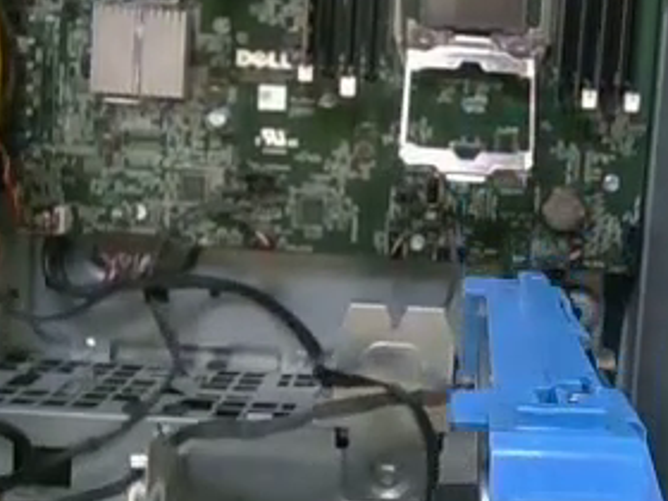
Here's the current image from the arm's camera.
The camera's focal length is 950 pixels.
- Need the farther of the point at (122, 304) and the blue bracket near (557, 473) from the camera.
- The point at (122, 304)
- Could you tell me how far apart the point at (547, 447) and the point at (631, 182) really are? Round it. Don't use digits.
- Thirty-seven centimetres
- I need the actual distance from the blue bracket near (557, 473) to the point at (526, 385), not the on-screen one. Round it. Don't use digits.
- Four centimetres
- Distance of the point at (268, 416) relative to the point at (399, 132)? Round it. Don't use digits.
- Fifteen centimetres
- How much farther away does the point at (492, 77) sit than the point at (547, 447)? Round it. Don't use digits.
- Thirty-four centimetres
